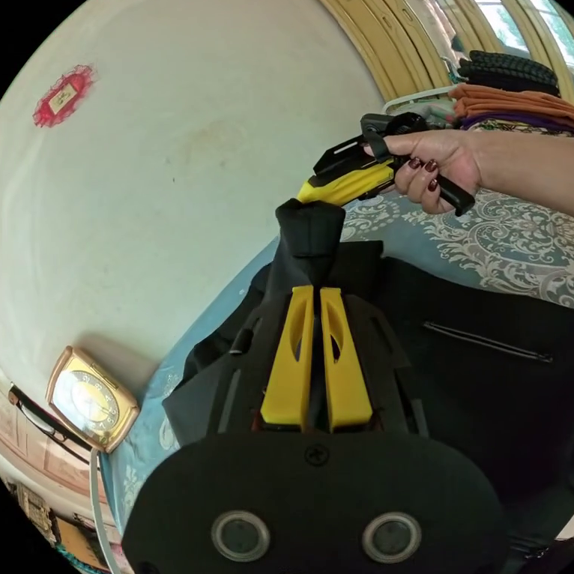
**Would you say the spot at pixel (181, 133) is behind the spot at pixel (305, 123), depth-wise, from the camera's view?**
no

**distance camera the spot at pixel (393, 300)
Report lengths in millimeters. A rough figure will do.**
Maybe 331 millimetres.

**If you measured straight from the spot at pixel (336, 129) to the spot at pixel (305, 123) with a ruler, what would you get (millimeters)? A rough figure will do.**
About 203 millimetres apart.

**how far the spot at pixel (181, 133) from the spot at pixel (420, 333)
Report lengths in millimeters. A rough figure will do.**
939 millimetres

**The spot at pixel (336, 129) farther than the spot at pixel (420, 333) by (millimeters)? A rough figure will do.**
Looks like 650 millimetres.

**I need to know: is the spot at pixel (255, 451) over 30 millimetres from the camera?**
yes

